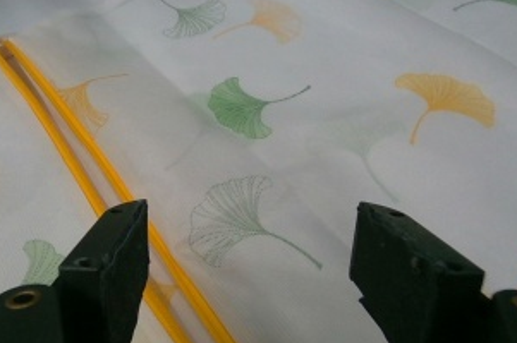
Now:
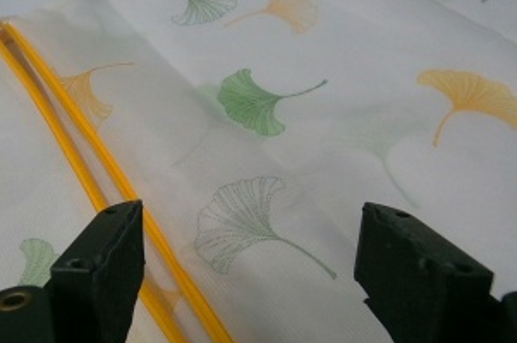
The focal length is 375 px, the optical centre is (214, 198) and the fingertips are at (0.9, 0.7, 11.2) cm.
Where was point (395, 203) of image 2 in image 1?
[378, 198]
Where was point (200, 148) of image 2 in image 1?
[192, 151]
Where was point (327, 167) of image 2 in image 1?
[312, 166]
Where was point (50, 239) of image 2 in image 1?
[52, 240]
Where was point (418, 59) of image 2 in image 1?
[394, 64]
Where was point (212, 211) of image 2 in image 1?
[204, 209]
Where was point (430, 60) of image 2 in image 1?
[406, 65]
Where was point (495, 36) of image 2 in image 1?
[466, 42]
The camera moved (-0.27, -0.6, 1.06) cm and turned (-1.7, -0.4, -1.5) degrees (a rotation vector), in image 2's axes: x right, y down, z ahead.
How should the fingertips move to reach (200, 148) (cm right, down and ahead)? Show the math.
Match in image 1: (192, 151)
Lens distortion: small
With the camera's turn undone = (192, 151) rotated by (1.7, 0.4, 1.5) degrees = (196, 139)
Shift in y = 139 - 148 = -9 px, too small to triangulate
Depth ≈ 19.2 cm
Right of the camera = (x - centre x) · depth / focal length = (200 - 214) · 19.2 / 375 = -0.7 cm
Down from the camera = (y - centre y) · depth / focal length = (148 - 198) · 19.2 / 375 = -2.6 cm
Offset = (right, down, depth) - fingertips = (-0.7, -2.6, 19.2) - (0.9, 0.7, 11.2) = (-1.6, -3.3, 8.0) cm
Between the fingers? no
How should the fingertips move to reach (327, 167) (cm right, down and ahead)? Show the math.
Match in image 1: (312, 166)
Lens distortion: small
With the camera's turn undone = (312, 166) rotated by (1.7, 0.4, 1.5) degrees = (316, 157)
Shift in x = 316 - 327 = -11 px
Pixels from centre = 316 - 214 = 102 px
Depth = (focal length · move right - pixels from centre · move ahead) / shift = (375 · (-0.27) - 102 · 1.06) / (-11) = (-101.25 - 108.12) / (-11) = -209.37 / (-11) = 19.0 cm
Right of the camera = (x - centre x) · depth / focal length = (327 - 214) · 19.0 / 375 = 5.7 cm
Down from the camera = (y - centre y) · depth / focal length = (167 - 198) · 19.0 / 375 = -1.6 cm
Offset = (right, down, depth) - fingertips = (5.7, -1.6, 19.0) - (0.9, 0.7, 11.2) = (4.8, -2.3, 7.8) cm
Between the fingers? no
